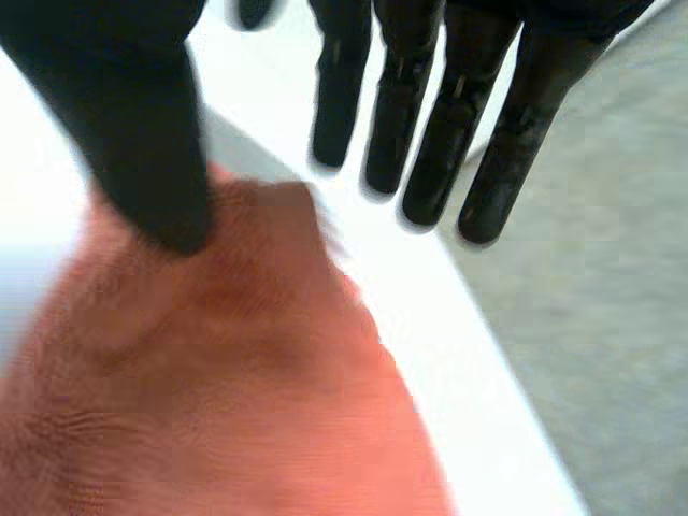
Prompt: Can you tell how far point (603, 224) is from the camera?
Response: about 61.7 centimetres

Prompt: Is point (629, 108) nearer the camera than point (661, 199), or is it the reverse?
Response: point (661, 199)

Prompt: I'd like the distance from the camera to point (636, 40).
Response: about 70.7 centimetres

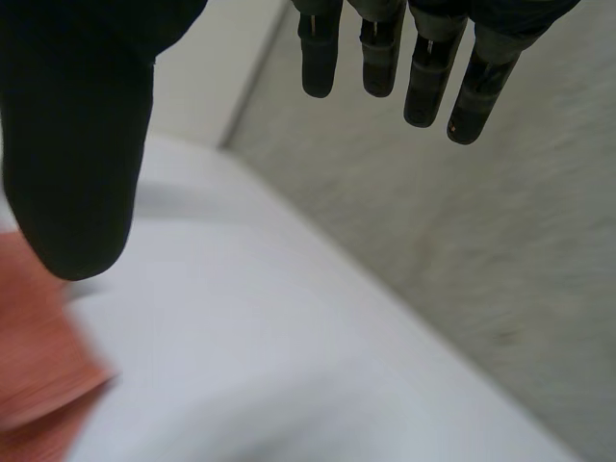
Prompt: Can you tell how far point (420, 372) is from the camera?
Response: about 50.8 centimetres

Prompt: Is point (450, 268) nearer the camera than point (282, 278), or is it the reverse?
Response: point (282, 278)

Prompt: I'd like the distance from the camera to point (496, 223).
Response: about 59.8 centimetres

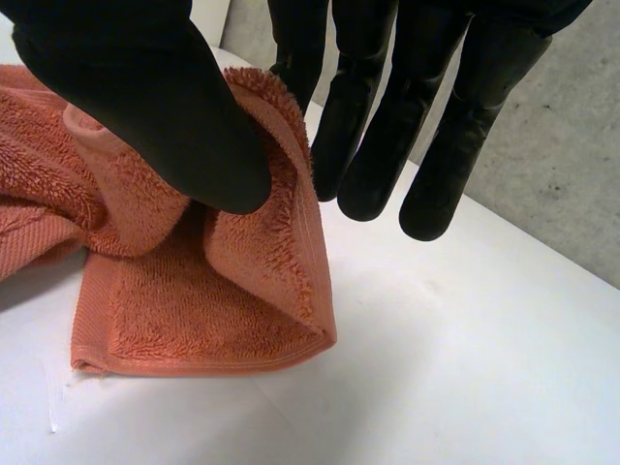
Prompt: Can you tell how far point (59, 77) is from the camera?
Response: about 5.5 centimetres

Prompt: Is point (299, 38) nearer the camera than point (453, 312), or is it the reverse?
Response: point (299, 38)

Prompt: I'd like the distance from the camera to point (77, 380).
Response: about 15.4 centimetres

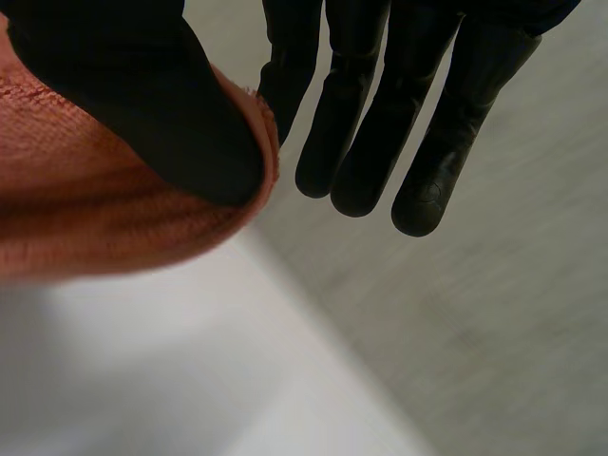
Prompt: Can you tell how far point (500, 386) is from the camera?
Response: about 50.5 centimetres

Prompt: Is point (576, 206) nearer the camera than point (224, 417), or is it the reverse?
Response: point (224, 417)

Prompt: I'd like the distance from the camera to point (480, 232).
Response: about 51.0 centimetres

